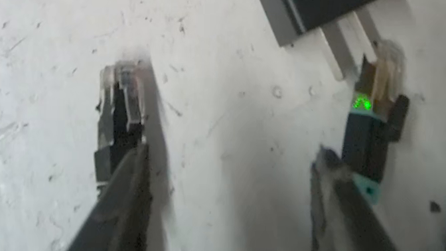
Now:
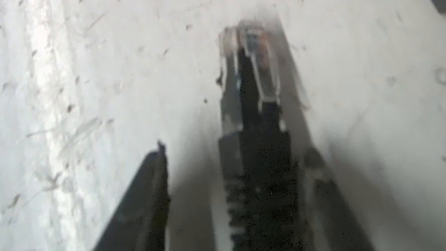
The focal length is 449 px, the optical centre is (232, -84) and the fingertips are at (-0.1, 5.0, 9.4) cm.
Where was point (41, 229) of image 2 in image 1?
out of view
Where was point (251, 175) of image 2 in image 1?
[115, 179]
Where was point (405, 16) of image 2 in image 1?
[256, 48]
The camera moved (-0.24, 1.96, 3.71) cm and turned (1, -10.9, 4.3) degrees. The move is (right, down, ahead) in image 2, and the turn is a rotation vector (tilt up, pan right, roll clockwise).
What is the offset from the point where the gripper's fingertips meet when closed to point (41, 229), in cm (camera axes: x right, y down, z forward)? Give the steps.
Match in image 1: out of view, so can't triangulate
Depth ≈ 10.2 cm
Right of the camera ≈ -4.4 cm
Down from the camera ≈ 6.7 cm
From the fingertips = (right, down, depth) - fingertips = (-4.4, 6.7, 10.2) - (-0.1, 5.0, 9.4) = (-4.3, 1.7, 0.8) cm
Would closing now pinch that exact spot? no
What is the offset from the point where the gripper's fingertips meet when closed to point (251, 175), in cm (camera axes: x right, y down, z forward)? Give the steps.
Match in image 1: (115, 179)
Lens distortion: small, but non-square pixels can throw off triangulation
Depth ≈ 9.0 cm
Right of the camera ≈ 0.4 cm
Down from the camera ≈ 4.9 cm
From the fingertips = (right, down, depth) - fingertips = (0.4, 4.9, 9.0) - (-0.1, 5.0, 9.4) = (0.5, -0.1, -0.4) cm
Would closing now pinch that exact spot? yes
